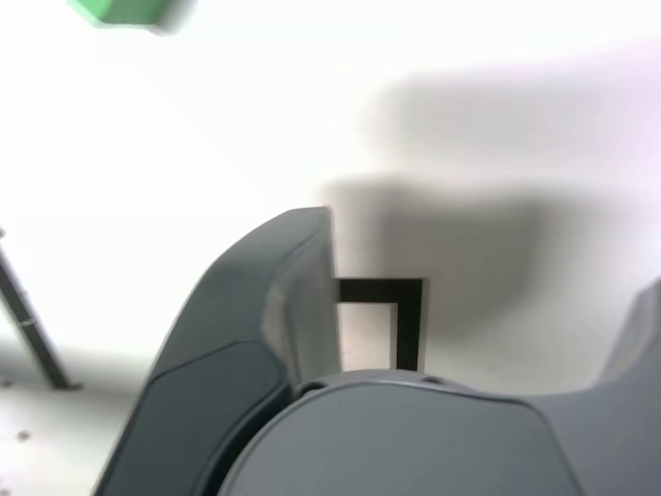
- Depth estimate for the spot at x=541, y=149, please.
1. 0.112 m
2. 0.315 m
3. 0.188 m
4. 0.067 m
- 3
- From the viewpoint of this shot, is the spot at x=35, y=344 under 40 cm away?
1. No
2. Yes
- 2
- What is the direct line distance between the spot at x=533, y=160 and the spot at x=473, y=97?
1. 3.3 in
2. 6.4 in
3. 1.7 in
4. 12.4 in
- 3
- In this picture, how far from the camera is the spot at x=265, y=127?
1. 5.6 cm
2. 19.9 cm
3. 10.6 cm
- 2
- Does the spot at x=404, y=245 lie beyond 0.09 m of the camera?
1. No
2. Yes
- 2
